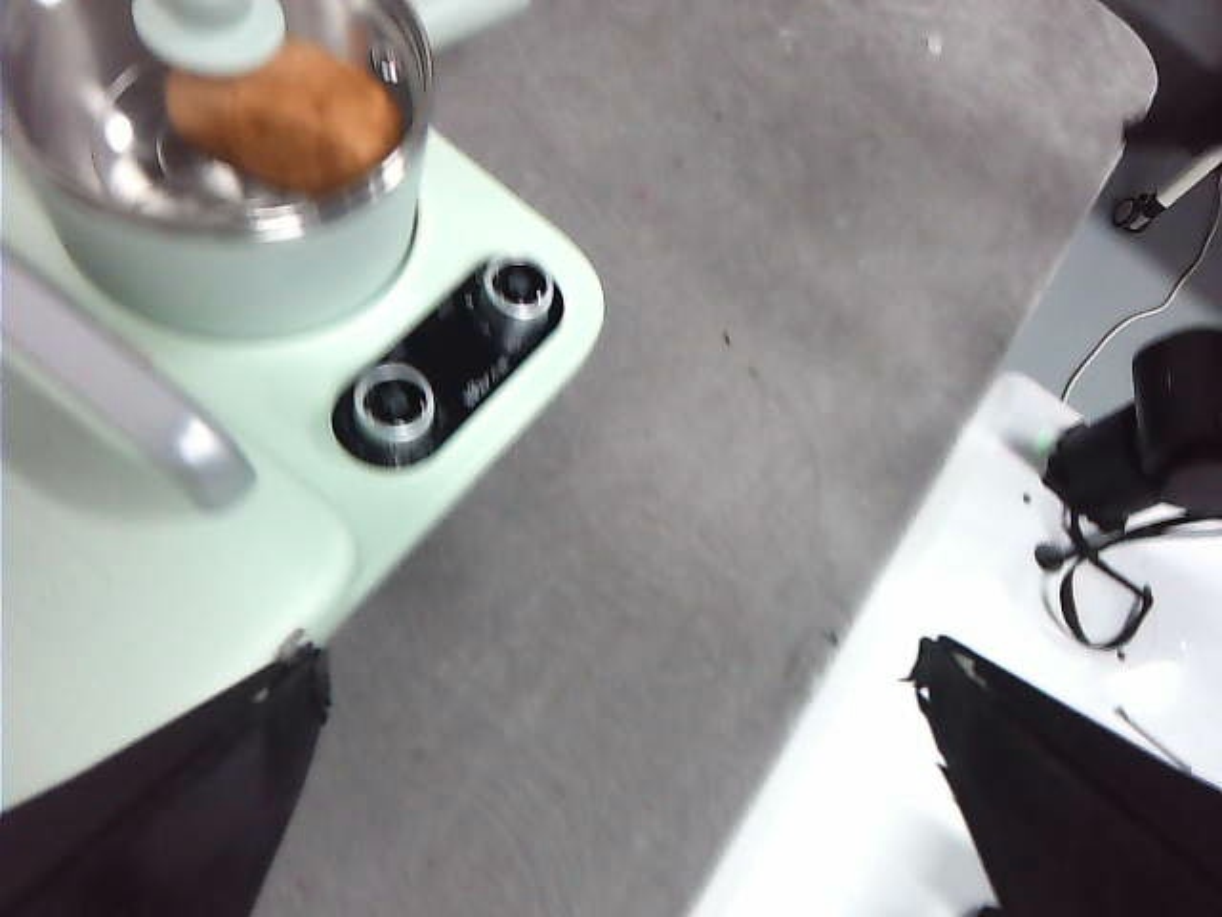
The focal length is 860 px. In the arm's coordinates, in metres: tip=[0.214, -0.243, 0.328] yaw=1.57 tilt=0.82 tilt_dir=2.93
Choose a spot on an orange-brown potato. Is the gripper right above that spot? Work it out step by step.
Orange-brown potato: pixel (308, 123)
Spot straight below the gripper: (479, 804)
Gap right in the picture: about -0.091 m
Gap up in the picture: about 0.234 m
Picture right, in the arm's axes = (cos(yaw), sin(yaw)) = (cos(1.57), sin(1.57)) = (0.001, 1.000)
Picture up, in the arm's axes = (-sin(yaw), cos(yaw)) = (-1.000, 0.001)
Move = gap right * picture right + gap up * picture up = -0.091 * (0.001, 1.000) + 0.234 * (-1.000, 0.001) = (-0.234, -0.091) m
Goal = tip + move = (0.214, -0.243) + (-0.234, -0.091) = (-0.020, -0.334) m
Distance to move = sqrt((-0.234)^2 + (-0.091)^2) = 0.251 m
Lined up (within 0.02 m)? 0.251 >= 0.02, so no
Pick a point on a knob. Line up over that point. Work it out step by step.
Knob: pixel (516, 297)
Spot straight below the gripper: (479, 804)
Gap right in the picture: about -0.003 m
Gap up in the picture: about 0.214 m
Picture right, in the arm's axes = (cos(yaw), sin(yaw)) = (cos(1.57), sin(1.57)) = (0.001, 1.000)
Picture up, in the arm's axes = (-sin(yaw), cos(yaw)) = (-1.000, 0.001)
Move = gap right * picture right + gap up * picture up = -0.003 * (0.001, 1.000) + 0.214 * (-1.000, 0.001) = (-0.214, -0.003) m
Goal = tip + move = (0.214, -0.243) + (-0.214, -0.003) = (0.000, -0.246) m
Distance to move = sqrt((-0.214)^2 + (-0.003)^2) = 0.214 m
Already lined up (within 0.02 m)? 0.214 >= 0.02, so no
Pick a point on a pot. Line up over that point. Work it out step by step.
Pot: pixel (205, 249)
Spot straight below the gripper: (479, 804)
Gap right in the picture: about -0.117 m
Gap up in the picture: about 0.172 m
Picture right, in the arm's axes = (cos(yaw), sin(yaw)) = (cos(1.57), sin(1.57)) = (0.001, 1.000)
Picture up, in the arm's axes = (-sin(yaw), cos(yaw)) = (-1.000, 0.001)
Move = gap right * picture right + gap up * picture up = -0.117 * (0.001, 1.000) + 0.172 * (-1.000, 0.001) = (-0.172, -0.117) m
Goal = tip + move = (0.214, -0.243) + (-0.172, -0.117) = (0.042, -0.360) m
Distance to move = sqrt((-0.172)^2 + (-0.117)^2) = 0.208 m
Already lined up (within 0.02 m)? 0.208 >= 0.02, so no
